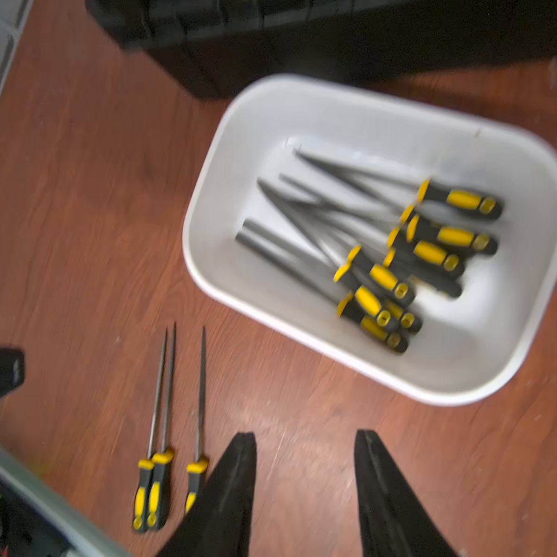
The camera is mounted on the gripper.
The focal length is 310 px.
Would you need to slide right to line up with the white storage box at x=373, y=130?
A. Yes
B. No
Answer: A. Yes
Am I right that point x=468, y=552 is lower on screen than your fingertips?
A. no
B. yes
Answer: B. yes
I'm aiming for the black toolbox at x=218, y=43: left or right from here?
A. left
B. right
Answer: A. left
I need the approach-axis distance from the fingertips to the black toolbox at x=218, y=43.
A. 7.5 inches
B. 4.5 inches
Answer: A. 7.5 inches
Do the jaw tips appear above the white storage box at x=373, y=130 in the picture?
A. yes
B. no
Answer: B. no
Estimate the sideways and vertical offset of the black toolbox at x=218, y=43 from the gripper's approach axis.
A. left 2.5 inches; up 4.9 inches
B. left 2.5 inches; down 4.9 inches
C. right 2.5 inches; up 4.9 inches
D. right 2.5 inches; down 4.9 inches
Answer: A. left 2.5 inches; up 4.9 inches
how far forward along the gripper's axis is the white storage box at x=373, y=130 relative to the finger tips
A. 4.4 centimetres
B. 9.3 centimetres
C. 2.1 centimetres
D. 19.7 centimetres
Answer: D. 19.7 centimetres
